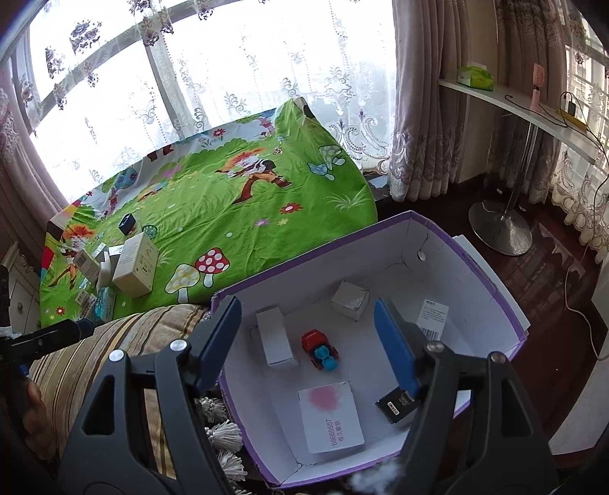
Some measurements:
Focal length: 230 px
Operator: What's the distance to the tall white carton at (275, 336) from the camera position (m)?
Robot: Estimated at 0.296 m.
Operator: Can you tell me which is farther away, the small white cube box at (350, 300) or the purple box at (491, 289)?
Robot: The small white cube box, it's more distant.
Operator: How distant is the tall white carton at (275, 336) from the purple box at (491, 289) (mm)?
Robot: I get 284 mm.
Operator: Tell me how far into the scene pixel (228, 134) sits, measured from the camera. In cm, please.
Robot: I'd estimate 68.9 cm.
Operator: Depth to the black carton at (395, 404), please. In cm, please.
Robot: Maybe 20.7 cm.
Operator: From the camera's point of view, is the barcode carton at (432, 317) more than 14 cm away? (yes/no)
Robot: Yes
